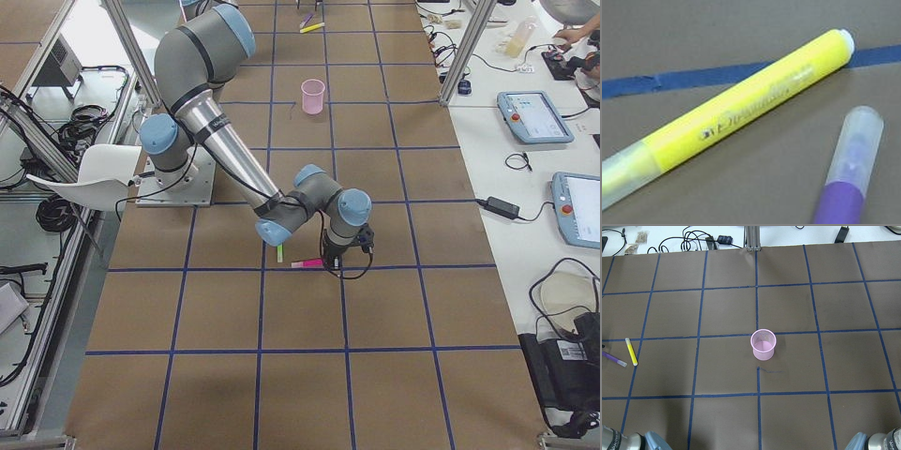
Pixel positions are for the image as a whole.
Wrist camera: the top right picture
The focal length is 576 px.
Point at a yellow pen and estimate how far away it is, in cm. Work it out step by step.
Pixel: (708, 125)
Edge pixels: (697, 107), (717, 142)
Apparent span = √((717 - 697)² + (142 - 107)²) = 40 px
Physical span ≈ 1.5 cm
Depth = focal length × physical span / apparent span = 576 × 1.5 / 40 = 21.6 cm
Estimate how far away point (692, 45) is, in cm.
25.4
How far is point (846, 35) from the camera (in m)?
0.238
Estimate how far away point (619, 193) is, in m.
0.206
